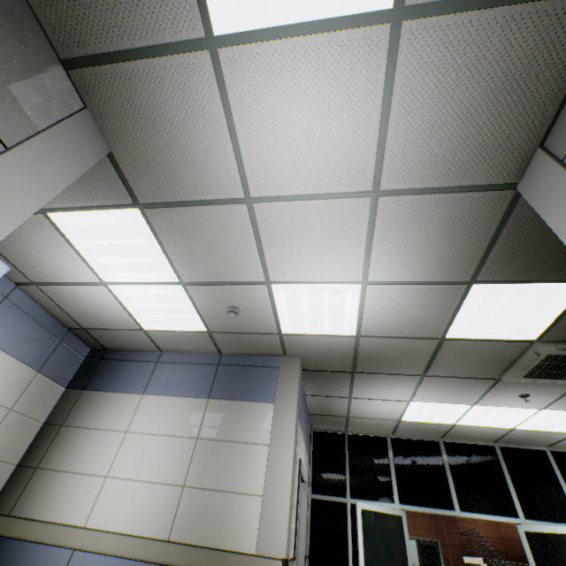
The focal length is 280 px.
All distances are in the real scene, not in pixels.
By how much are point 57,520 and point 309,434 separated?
4274 mm

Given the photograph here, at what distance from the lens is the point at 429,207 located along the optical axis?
2.20m

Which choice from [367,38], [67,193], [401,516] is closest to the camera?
[367,38]

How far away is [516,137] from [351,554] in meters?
6.65

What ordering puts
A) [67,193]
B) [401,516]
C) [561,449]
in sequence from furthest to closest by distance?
[561,449] → [401,516] → [67,193]

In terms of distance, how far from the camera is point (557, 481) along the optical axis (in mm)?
5418

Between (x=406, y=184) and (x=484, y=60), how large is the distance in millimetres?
751

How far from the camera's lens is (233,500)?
3.10 meters

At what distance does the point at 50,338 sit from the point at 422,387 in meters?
5.61

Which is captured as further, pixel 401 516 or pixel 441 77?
pixel 401 516

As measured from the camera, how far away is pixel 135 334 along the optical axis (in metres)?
4.22

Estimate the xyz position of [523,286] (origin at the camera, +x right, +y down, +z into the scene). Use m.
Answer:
(2.28, 0.04, 2.69)

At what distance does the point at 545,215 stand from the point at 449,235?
25.8 inches

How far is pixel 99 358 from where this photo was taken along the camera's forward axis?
181 inches

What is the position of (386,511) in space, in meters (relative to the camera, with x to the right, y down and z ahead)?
(1.94, 4.28, 5.29)

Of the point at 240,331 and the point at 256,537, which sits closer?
the point at 256,537

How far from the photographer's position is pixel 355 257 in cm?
265

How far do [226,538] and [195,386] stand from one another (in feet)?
5.80

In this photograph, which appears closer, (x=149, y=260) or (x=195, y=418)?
(x=149, y=260)

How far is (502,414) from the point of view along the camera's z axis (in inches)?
191

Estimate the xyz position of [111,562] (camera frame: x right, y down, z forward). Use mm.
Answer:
(-1736, 2831, 2871)

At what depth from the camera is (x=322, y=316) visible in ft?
11.1

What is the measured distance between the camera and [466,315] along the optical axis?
3076 mm
